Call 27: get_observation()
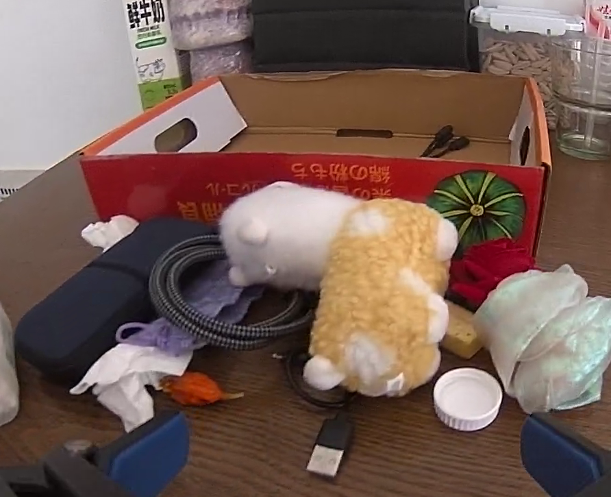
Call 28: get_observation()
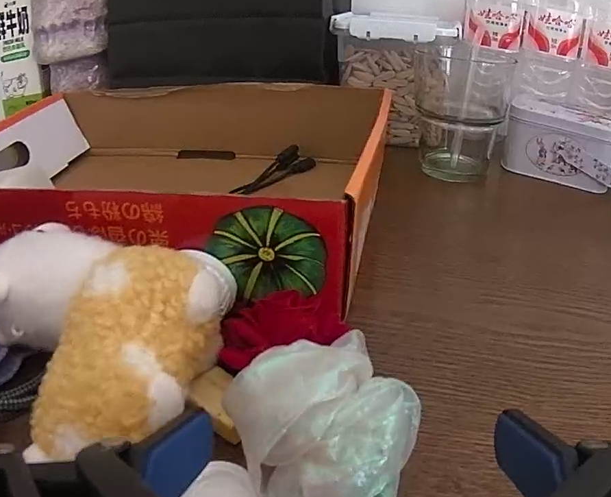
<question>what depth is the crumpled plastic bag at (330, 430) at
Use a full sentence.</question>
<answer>Relative to the camera, the crumpled plastic bag at (330, 430) sits at a depth of 0.144 m.</answer>
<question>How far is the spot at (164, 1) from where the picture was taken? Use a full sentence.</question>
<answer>In camera coordinates, the spot at (164, 1) has a depth of 0.480 m.</answer>
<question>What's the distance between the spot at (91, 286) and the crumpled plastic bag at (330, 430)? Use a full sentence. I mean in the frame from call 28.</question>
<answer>A straight line from the spot at (91, 286) to the crumpled plastic bag at (330, 430) would be 0.106 m long.</answer>
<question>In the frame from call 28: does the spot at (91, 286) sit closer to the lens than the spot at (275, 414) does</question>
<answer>no</answer>
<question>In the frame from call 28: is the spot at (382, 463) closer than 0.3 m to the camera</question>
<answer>yes</answer>
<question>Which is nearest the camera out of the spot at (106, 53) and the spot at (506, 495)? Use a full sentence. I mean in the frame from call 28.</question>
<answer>Out of the spot at (106, 53) and the spot at (506, 495), closest to the camera is the spot at (506, 495).</answer>
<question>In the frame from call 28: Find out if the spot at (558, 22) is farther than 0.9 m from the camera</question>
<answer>no</answer>
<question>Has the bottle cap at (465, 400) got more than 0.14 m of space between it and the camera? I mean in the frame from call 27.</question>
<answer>yes</answer>
